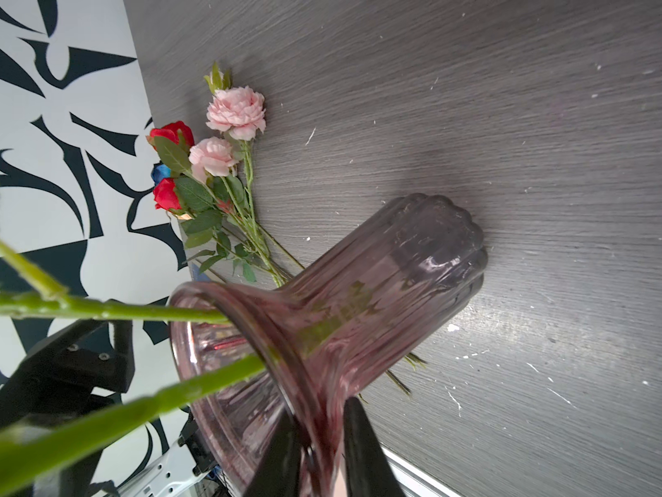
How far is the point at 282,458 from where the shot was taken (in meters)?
0.065

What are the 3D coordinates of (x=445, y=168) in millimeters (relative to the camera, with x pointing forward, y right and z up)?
(237, 96, 63)

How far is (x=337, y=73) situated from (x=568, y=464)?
15.15 inches

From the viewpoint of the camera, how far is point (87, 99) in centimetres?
52.7

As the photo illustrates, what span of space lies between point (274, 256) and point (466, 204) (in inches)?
10.86

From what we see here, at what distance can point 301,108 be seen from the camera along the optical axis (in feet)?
1.043

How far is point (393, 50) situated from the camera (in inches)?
9.45

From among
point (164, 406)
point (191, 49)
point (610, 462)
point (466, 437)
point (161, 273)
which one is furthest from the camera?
point (161, 273)

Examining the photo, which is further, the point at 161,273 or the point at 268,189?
the point at 161,273

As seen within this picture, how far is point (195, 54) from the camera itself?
1.373 feet

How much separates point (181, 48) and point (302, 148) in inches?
11.50

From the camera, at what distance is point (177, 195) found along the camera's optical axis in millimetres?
438

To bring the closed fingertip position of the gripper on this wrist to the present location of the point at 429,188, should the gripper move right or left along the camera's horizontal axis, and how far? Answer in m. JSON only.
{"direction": "right", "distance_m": 0.090}

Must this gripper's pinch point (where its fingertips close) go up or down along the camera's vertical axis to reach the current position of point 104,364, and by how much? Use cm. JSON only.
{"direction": "down", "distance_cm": 2.9}

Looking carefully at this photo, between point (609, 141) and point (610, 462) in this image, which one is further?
point (610, 462)

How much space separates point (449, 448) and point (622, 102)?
0.319 m

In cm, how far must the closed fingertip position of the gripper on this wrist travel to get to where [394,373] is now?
26.2

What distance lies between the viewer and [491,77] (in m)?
0.203

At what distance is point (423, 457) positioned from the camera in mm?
331

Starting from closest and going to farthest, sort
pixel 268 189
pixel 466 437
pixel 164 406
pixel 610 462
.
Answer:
1. pixel 164 406
2. pixel 610 462
3. pixel 466 437
4. pixel 268 189

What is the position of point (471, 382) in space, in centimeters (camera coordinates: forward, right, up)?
(26.9, 13.5, -12.1)

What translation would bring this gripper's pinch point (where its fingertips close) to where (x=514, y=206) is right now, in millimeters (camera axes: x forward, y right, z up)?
(120, 142, 81)

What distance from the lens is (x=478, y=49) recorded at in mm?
204

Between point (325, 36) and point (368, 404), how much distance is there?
1.329ft

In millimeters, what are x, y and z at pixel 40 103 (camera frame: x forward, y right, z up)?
(481, -513, 240)

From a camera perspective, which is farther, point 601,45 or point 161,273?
point 161,273

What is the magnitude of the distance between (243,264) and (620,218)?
43.0 cm
